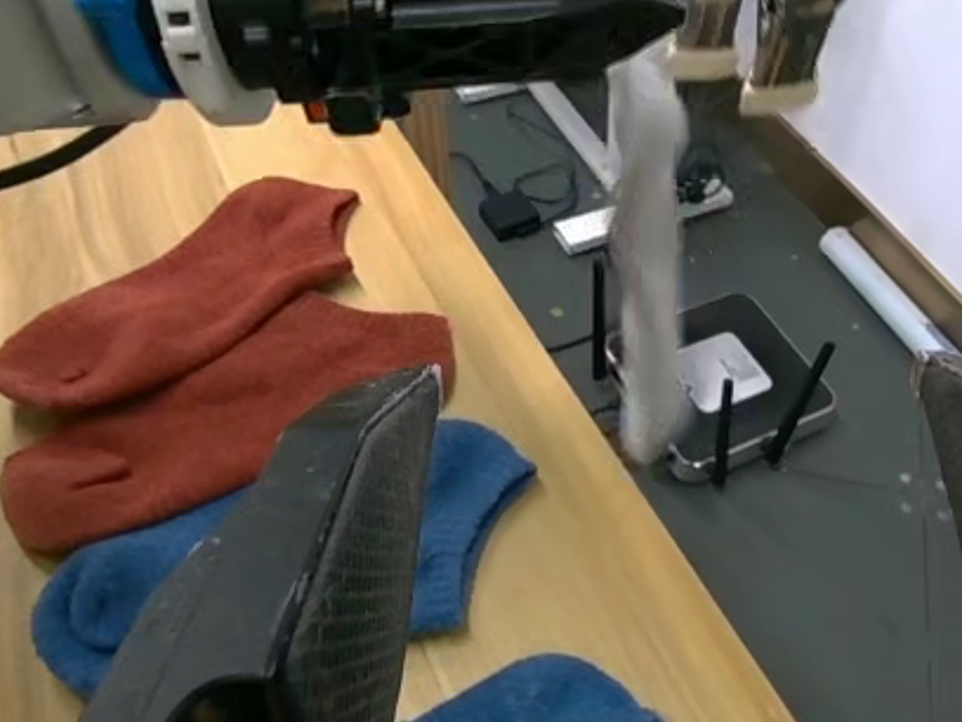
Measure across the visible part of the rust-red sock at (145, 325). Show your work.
Physical span ≈ 18.6 cm
Endpoints: (23, 403), (351, 194)
Span in pixels = √((351 - 23)² + (403 - 194)²) = 389 px
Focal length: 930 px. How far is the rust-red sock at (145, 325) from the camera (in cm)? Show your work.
Distance from the camera = focal length · physical span / span in pixels = 930 · 18.6 / 389 = 44.5 cm
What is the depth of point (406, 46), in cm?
22.8
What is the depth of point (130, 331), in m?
0.41
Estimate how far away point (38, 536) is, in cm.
35.0
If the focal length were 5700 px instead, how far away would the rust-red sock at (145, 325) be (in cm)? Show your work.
Distance from the camera = focal length · physical span / span in pixels = 5700 · 18.6 / 389 = 272.5 cm
